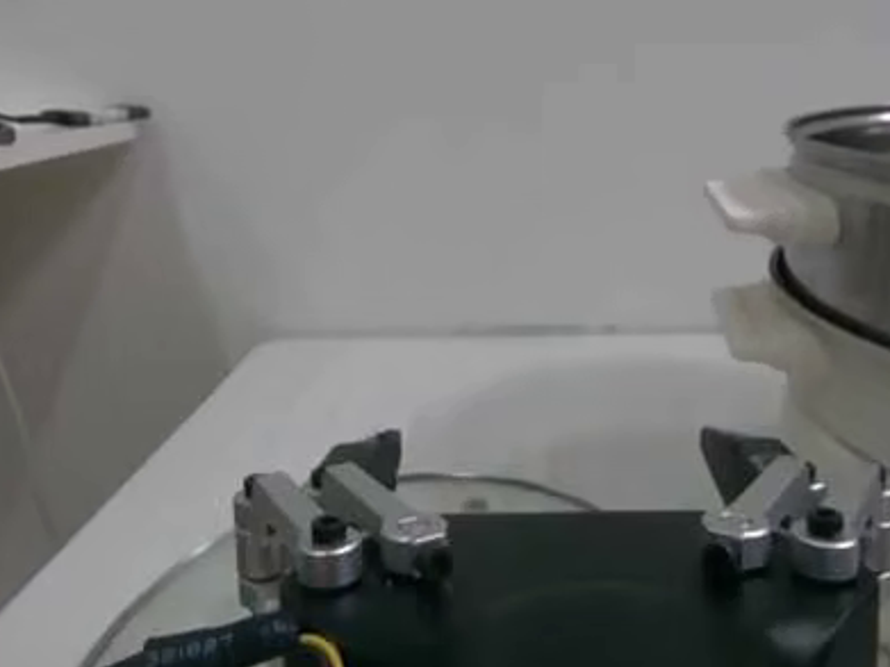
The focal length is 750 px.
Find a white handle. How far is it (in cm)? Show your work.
Location: (768, 206)
Edge pixels: (713, 207), (834, 207)
Size in the image = 834 - 713 = 121 px
Real size: about 5.0 cm
Depth = focal length * real size / size in the image = 750 * 5.0 / 121 = 31.0 cm
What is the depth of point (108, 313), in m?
0.72
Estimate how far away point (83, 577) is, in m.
0.40
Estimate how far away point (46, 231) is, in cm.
70.6
